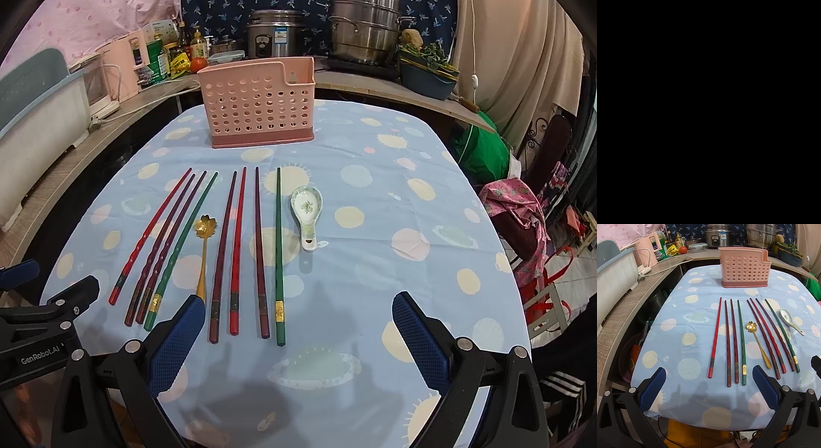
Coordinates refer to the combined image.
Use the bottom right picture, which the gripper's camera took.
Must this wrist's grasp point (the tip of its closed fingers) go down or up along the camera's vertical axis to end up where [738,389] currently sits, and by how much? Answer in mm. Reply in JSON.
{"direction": "down", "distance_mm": 63}

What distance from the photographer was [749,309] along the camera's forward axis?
27.9 cm

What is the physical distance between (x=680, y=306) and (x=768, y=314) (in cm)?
26.8

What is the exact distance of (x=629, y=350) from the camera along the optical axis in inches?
19.10

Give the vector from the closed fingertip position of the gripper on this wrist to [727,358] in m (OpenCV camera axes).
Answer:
(0.038, 0.010, 0.079)

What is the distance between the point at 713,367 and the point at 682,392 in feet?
0.260

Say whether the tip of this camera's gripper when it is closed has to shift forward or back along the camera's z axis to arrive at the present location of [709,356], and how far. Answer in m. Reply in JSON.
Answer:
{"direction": "forward", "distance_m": 0.085}

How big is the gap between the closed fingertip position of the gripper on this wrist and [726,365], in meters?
0.083

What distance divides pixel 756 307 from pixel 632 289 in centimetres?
48.2

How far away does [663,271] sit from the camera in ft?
1.275

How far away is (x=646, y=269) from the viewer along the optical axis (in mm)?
411

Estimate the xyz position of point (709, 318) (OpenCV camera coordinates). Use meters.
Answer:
(0.001, -0.046, 0.275)

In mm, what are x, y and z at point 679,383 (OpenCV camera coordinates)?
(-57, 94, 188)

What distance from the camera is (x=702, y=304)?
0.312m

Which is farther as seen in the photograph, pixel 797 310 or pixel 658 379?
pixel 797 310

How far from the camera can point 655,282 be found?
32.1 centimetres

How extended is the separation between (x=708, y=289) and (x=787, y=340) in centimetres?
30.0

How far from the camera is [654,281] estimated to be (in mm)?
329

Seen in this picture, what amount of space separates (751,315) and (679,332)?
0.632 ft

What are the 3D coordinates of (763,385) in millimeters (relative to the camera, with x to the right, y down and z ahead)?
(50, 46, 81)

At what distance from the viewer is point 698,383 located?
0.613 ft

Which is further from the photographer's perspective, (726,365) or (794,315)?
(794,315)

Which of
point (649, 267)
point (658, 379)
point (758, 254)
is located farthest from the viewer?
point (649, 267)

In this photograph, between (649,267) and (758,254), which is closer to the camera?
(758,254)

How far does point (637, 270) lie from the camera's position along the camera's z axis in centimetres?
30.7

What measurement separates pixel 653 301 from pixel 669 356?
0.433 metres

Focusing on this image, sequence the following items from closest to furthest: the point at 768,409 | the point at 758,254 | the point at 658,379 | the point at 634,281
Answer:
the point at 658,379 → the point at 768,409 → the point at 758,254 → the point at 634,281
